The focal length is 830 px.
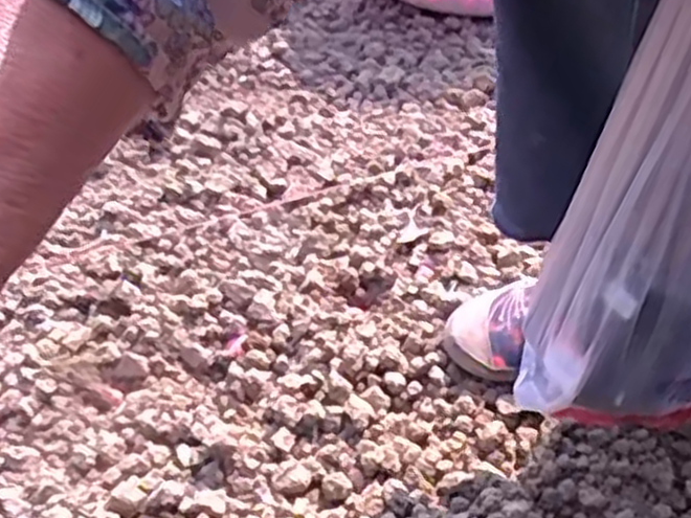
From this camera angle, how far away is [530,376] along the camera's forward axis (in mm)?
484

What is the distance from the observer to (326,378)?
584 mm

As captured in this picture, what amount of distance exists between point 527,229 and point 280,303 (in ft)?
0.769

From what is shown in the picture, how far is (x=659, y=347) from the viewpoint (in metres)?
0.412

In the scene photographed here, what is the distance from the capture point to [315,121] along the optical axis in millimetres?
867

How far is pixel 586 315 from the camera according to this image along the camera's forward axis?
40.9 centimetres

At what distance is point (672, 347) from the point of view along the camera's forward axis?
1.355 ft

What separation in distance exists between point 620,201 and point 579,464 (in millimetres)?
216

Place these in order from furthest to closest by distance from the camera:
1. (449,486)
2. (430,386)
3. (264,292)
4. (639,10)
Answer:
1. (264,292)
2. (430,386)
3. (449,486)
4. (639,10)

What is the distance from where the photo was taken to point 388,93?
2.936 feet

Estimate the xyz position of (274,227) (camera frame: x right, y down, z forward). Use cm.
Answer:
(-6.0, -2.7, 72.0)

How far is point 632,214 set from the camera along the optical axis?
0.382m

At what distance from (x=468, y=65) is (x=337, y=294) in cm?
37.7

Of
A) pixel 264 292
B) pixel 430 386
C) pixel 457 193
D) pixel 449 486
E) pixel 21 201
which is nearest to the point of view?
pixel 21 201

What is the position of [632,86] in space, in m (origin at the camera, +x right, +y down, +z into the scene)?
(0.132, -0.080, 0.372)

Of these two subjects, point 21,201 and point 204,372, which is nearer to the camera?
point 21,201

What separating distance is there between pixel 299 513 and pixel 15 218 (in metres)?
0.339

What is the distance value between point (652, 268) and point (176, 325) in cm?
36.7

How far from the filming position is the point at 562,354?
0.428 m

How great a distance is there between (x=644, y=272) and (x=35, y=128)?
0.279 metres

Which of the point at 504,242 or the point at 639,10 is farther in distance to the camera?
the point at 504,242

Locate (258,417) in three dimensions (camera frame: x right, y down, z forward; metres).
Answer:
(-0.060, 0.109, 0.580)

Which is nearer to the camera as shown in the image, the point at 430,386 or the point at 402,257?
the point at 430,386
